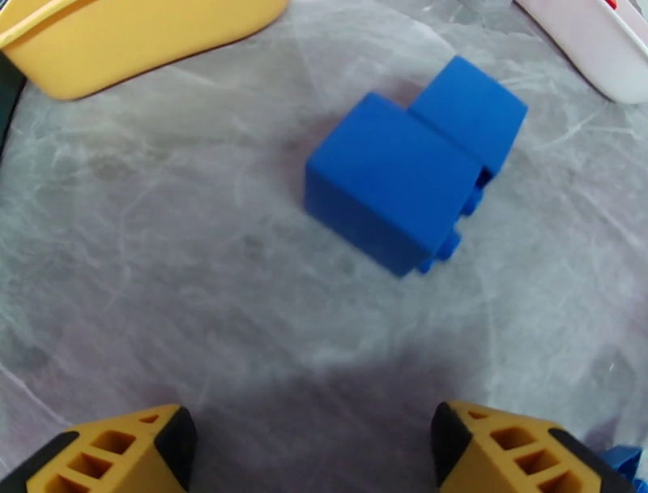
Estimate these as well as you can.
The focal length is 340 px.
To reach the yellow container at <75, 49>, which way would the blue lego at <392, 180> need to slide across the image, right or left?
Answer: Left.
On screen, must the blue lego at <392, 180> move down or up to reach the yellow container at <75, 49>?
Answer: Up.
